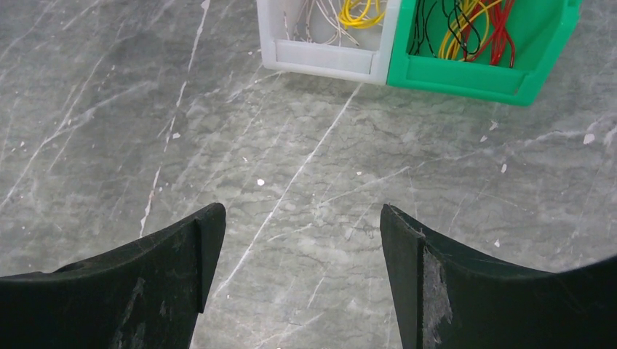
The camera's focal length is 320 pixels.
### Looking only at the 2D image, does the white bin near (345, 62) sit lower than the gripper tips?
No.

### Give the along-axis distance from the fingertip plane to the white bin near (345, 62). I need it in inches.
About 6.9 inches.

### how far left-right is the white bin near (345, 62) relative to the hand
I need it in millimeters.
Just about 33 millimeters to the right.

